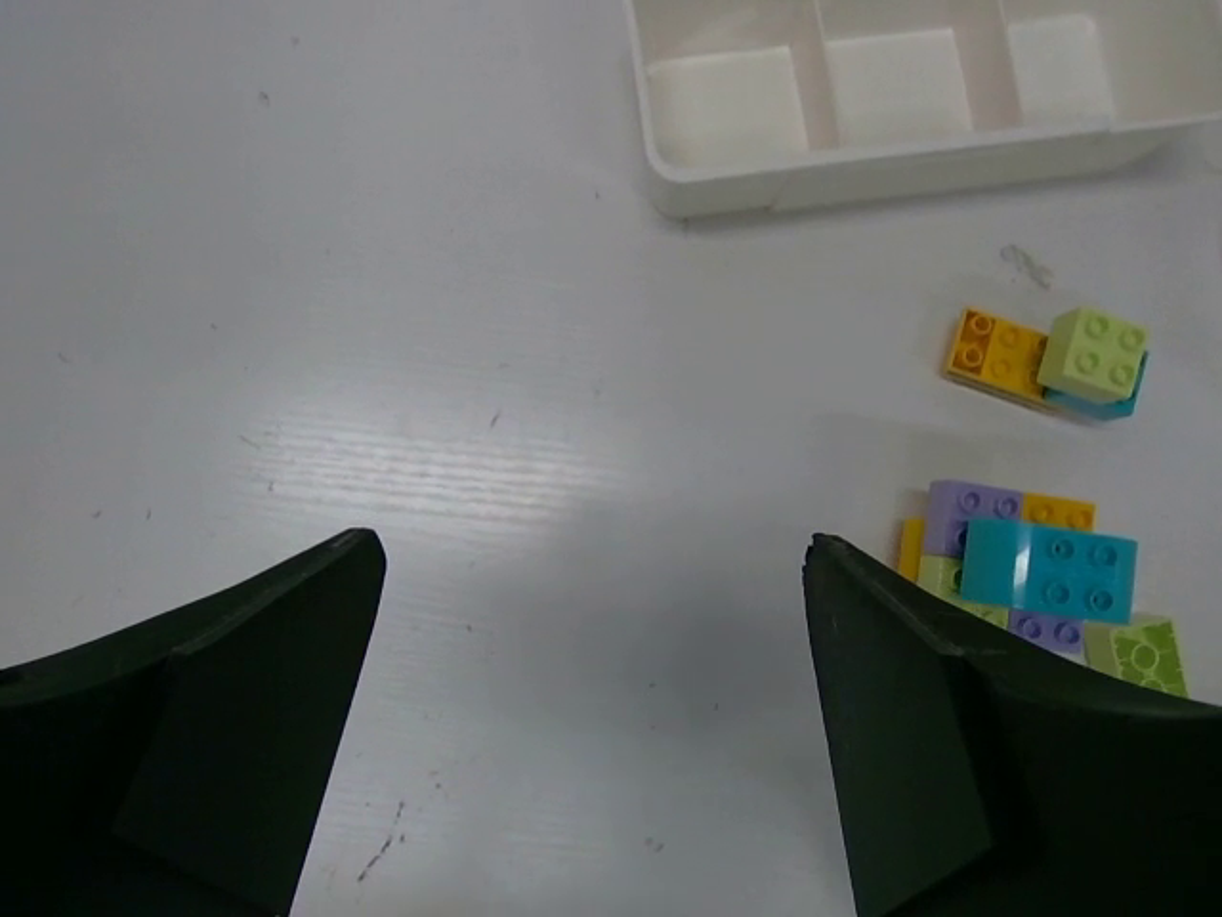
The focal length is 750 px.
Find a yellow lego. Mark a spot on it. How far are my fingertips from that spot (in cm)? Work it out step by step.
Where the fingertips would meet: pixel (580, 549), depth ~ 14.9 cm
Yellow lego: pixel (995, 358), depth ~ 35.2 cm
Ahead = object depth - fingertip depth = 35.2 - 14.9 = 20.3 cm
Right of the fingertips ~ 18.8 cm
Down from the fingertips ~ -6.7 cm
Total distance = sqrt(ahead**2 + right**2 + down**2) = sqrt(20.3**2 + 18.8**2 + (-6.7)**2) = 28.5 cm
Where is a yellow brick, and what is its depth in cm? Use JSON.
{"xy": [913, 526], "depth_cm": 34.2}
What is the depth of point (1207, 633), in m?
0.365
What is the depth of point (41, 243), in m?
0.352
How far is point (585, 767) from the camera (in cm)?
34.6
